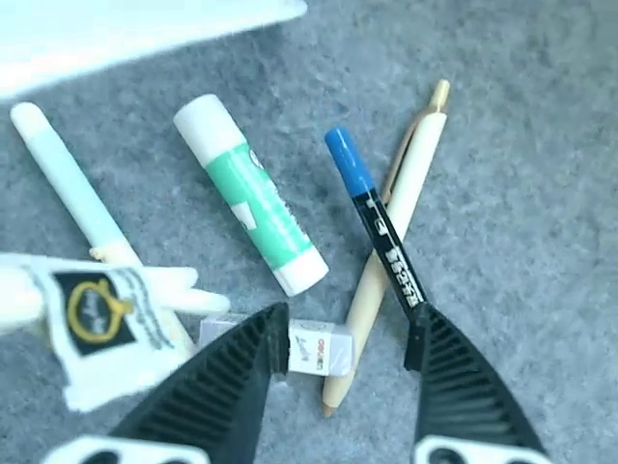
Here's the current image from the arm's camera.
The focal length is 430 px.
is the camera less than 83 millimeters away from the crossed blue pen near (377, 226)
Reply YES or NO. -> NO
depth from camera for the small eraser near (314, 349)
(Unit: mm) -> 164
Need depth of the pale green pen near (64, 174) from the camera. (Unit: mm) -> 170
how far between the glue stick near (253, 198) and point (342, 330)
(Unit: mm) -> 63
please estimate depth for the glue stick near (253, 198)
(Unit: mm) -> 165
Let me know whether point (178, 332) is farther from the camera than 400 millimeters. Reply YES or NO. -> NO
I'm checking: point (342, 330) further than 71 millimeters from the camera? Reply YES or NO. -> YES
